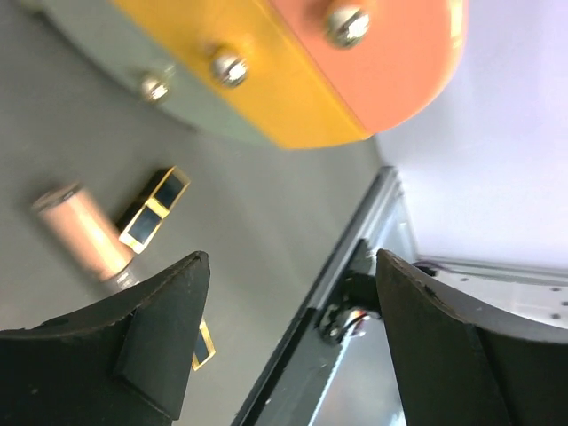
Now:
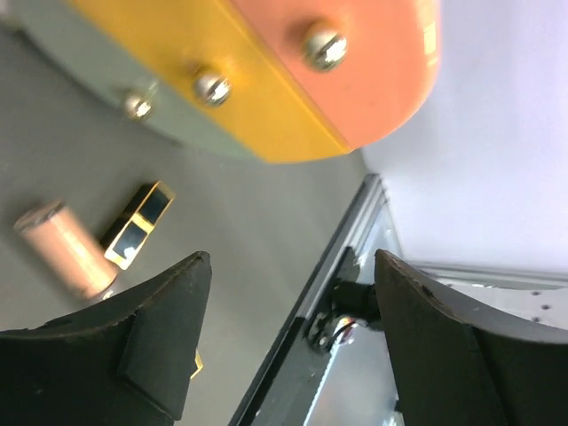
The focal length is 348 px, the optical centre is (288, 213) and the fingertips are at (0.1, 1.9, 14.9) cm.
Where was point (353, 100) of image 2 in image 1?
[373, 81]
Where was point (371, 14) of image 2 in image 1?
out of view
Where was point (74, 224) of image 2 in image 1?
[91, 206]
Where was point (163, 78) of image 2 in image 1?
[181, 60]
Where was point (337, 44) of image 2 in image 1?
[359, 20]
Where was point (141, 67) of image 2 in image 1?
[159, 48]
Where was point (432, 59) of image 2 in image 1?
[457, 40]
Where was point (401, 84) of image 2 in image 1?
[424, 65]
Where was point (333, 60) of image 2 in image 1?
[355, 37]
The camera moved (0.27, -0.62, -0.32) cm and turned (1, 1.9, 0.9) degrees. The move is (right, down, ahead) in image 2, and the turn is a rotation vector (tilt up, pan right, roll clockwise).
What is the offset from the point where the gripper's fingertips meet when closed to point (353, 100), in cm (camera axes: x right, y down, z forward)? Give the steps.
Same point in image 1: (373, 81)
Lens distortion: small, but the parallax is too slight for a reliable depth
Estimated depth ≈ 21.3 cm
Right of the camera = (x - centre x) · depth / focal length = (353 - 288) · 21.3 / 348 = 4.0 cm
Down from the camera = (y - centre y) · depth / focal length = (100 - 213) · 21.3 / 348 = -6.9 cm
From the fingertips = (right, down, depth) - fingertips = (4.0, -6.9, 21.3) - (0.1, 1.9, 14.9) = (3.9, -8.8, 6.4) cm
Would the fingertips close on that exact spot? no
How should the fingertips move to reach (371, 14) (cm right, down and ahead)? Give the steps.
Same point in image 1: out of view, so can't triangulate
Estimated depth ≈ 15.5 cm
Right of the camera = (x - centre x) · depth / focal length = (371 - 288) · 15.5 / 348 = 3.7 cm
Down from the camera = (y - centre y) · depth / focal length = (14 - 213) · 15.5 / 348 = -8.9 cm
From the fingertips = (right, down, depth) - fingertips = (3.7, -8.9, 15.5) - (0.1, 1.9, 14.9) = (3.6, -10.8, 0.6) cm
Would the fingertips close on that exact spot? no
